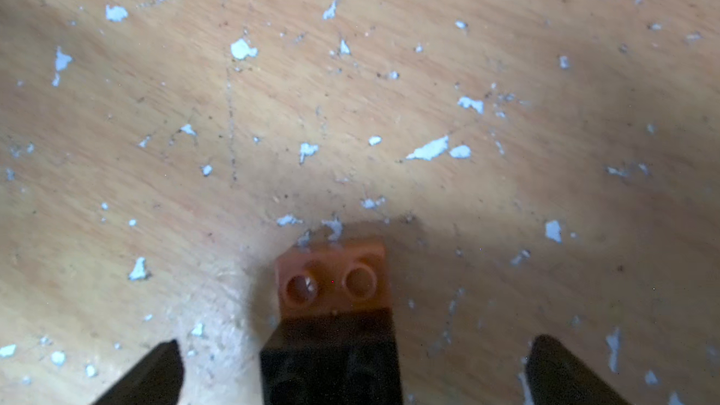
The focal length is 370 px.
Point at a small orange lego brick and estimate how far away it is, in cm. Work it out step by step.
Location: (334, 279)
Edge pixels: (277, 284), (388, 273)
Apparent size = sqrt((388 - 277)**2 + (284 - 273)**2) = 112 px
Actual size ~ 3.2 cm
Depth = focal length * actual size / apparent size = 370 * 3.2 / 112 = 10.6 cm
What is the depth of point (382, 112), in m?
0.125
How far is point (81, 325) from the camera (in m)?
0.126
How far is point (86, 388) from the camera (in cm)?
12.4
